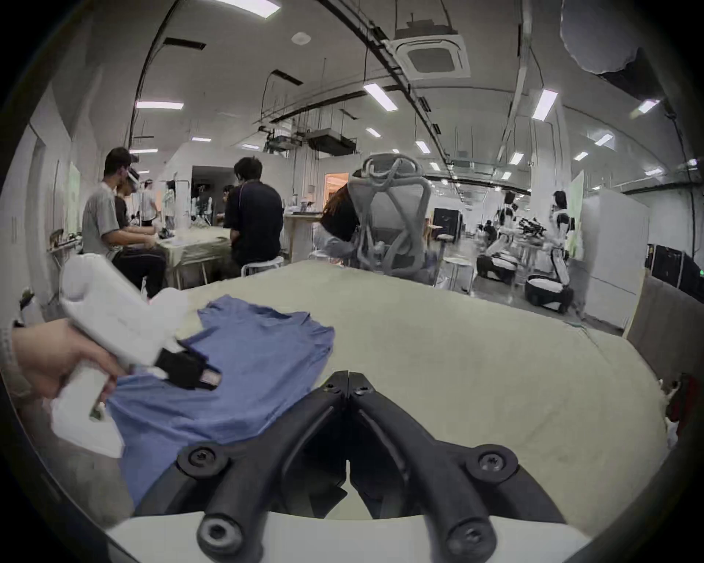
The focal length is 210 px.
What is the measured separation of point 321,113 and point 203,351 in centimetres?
804.3

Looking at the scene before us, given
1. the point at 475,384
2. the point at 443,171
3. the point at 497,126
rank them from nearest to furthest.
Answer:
the point at 475,384
the point at 497,126
the point at 443,171

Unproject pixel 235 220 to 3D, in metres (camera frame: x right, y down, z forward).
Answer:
(-0.719, -0.380, 1.128)

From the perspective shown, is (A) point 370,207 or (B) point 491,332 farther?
(A) point 370,207

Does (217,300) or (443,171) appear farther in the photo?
(443,171)

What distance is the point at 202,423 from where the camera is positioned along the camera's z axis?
222 mm

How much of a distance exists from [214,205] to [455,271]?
5.90 m

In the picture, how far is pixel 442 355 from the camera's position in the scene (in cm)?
46.3

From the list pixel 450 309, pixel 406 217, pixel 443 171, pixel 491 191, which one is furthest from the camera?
pixel 443 171

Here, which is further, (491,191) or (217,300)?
(491,191)

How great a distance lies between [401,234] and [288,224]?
1.73m

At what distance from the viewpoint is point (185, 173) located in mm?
3972

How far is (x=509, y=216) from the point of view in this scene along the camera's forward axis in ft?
8.46

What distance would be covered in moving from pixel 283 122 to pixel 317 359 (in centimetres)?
754.5

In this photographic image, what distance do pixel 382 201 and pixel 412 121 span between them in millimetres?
6451

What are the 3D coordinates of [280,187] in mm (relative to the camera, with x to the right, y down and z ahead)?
(-2530, -3340, 6632)

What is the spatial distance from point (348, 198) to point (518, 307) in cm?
224.4

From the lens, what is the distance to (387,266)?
1.20 m

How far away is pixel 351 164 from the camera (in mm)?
6313

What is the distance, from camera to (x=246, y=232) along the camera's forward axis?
118.5 cm

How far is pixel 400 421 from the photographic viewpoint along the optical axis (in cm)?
6.4

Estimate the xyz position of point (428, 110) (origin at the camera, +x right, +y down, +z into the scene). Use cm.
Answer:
(238.6, -533.8, 476.9)

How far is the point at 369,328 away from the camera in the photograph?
0.57m
